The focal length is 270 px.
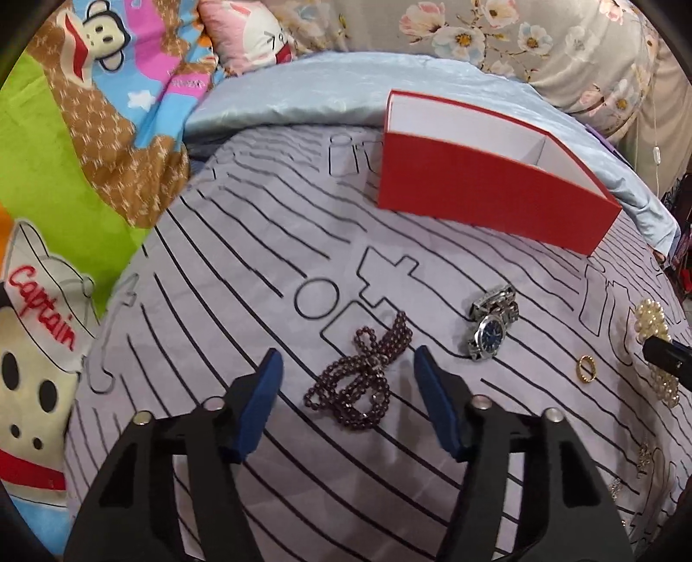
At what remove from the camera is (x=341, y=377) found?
12.3 cm

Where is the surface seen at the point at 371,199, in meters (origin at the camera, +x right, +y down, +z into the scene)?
(0.021, -0.067, 0.212)

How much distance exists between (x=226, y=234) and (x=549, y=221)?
10.29 inches

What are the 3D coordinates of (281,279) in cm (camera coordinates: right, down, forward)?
(-3.9, -0.1, 16.0)

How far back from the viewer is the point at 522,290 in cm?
15.8

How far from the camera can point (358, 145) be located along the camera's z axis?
28.4 cm

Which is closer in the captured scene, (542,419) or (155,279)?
(542,419)

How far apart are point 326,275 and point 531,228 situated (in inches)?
6.91

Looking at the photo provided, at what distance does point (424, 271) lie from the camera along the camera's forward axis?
16.6 centimetres

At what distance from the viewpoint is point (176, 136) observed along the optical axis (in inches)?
11.29

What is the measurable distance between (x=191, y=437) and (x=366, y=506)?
0.08 m

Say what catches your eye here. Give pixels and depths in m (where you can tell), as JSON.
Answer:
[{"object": "red box", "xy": [489, 199], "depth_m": 0.174}, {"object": "steel wristwatch", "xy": [491, 326], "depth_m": 0.131}, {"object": "striped grey bedspread", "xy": [260, 242], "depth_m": 0.179}, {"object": "dark purple bead necklace", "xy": [361, 380]}, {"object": "small gold ring", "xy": [586, 368]}]

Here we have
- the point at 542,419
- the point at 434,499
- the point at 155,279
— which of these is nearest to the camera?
the point at 542,419

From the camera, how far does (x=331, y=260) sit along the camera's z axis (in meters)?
0.17

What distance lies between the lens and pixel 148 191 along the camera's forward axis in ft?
0.85

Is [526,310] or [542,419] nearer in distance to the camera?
[542,419]

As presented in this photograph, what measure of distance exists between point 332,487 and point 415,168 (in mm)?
195

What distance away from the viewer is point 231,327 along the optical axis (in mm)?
138
